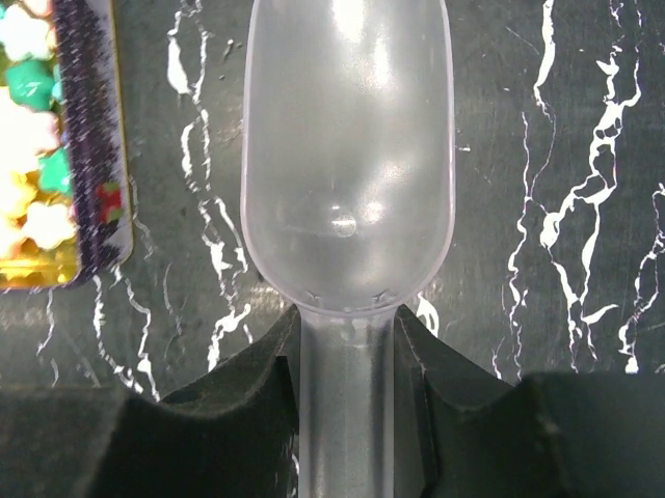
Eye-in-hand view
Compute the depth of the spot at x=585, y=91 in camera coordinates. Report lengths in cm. The camera is 24.6 cm from the spot at x=585, y=91.
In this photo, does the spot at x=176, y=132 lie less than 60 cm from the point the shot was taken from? yep
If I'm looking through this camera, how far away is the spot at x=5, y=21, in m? Roughly 0.214 m.
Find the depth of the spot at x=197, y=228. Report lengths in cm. Somewhere near 25.4 cm.
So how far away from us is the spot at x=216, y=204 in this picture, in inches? The camera is 9.9 in from the spot at x=216, y=204.
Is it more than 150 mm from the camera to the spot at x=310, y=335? nope
